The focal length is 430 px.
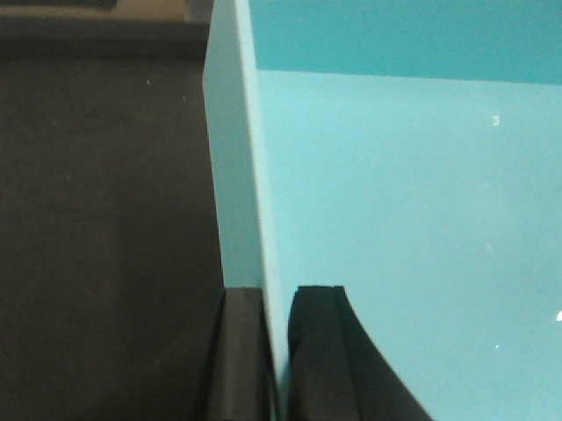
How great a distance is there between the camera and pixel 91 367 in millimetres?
460

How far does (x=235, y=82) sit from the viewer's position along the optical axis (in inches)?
5.68

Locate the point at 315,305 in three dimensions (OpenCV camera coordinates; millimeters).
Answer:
(10, 25, 95)

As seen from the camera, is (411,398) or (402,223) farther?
(402,223)

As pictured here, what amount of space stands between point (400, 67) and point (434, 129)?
0.134 feet

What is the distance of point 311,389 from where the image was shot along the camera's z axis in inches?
2.77

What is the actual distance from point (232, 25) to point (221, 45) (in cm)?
2.6

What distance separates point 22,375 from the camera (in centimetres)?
44.0

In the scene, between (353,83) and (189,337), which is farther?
(353,83)

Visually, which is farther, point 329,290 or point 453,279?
point 453,279

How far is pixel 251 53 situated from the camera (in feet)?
0.434

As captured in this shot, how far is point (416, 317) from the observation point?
0.219m

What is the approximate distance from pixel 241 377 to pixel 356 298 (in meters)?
0.148

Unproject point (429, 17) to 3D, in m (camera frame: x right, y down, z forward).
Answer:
(0.081, -0.089, 0.224)

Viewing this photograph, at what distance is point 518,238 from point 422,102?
95 mm

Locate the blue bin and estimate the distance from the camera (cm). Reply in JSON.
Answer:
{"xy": [404, 228], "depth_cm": 23.2}

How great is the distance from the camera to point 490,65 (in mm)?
261

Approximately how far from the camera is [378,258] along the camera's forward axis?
223 mm
